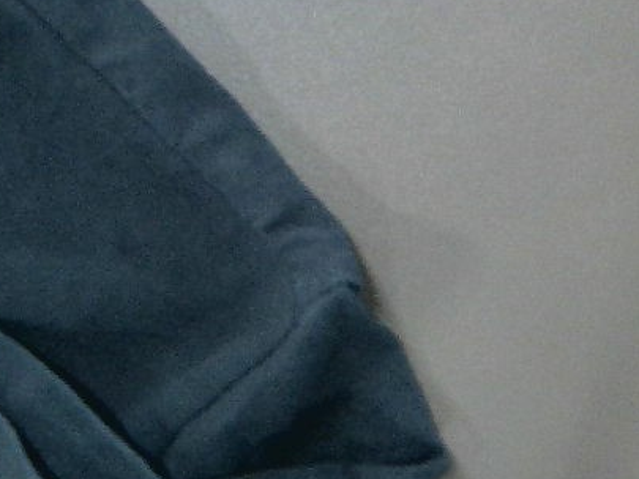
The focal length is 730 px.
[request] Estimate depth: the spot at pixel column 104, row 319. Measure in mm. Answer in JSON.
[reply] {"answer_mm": 155}
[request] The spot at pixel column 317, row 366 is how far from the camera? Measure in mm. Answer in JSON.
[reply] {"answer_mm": 149}
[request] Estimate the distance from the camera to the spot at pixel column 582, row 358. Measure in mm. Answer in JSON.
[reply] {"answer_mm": 148}
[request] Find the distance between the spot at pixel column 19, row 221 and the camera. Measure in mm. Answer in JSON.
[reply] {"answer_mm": 155}
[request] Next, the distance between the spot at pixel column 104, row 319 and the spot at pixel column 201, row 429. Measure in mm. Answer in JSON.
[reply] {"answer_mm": 31}
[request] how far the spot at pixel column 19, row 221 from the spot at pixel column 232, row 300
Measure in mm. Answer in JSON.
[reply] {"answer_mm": 50}
